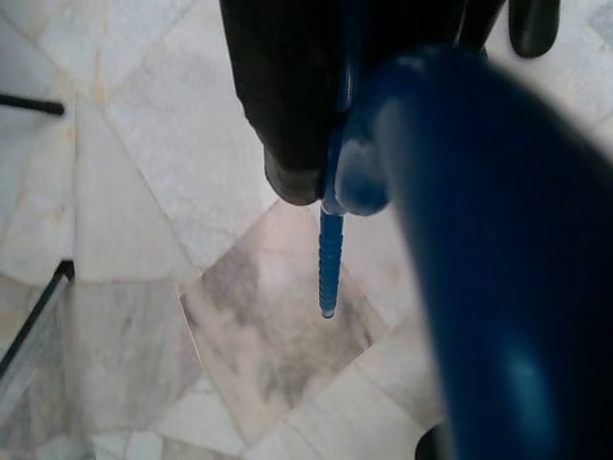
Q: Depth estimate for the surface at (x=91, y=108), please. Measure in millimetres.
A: 648 mm.
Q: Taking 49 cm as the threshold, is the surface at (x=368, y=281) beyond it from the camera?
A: Yes.
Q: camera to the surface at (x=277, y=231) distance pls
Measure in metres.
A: 0.669 m.
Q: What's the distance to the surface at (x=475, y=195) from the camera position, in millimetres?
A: 72 mm.
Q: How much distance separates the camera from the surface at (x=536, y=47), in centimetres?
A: 58.3 cm.
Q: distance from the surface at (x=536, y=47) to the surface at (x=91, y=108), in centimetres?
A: 73.1 cm.
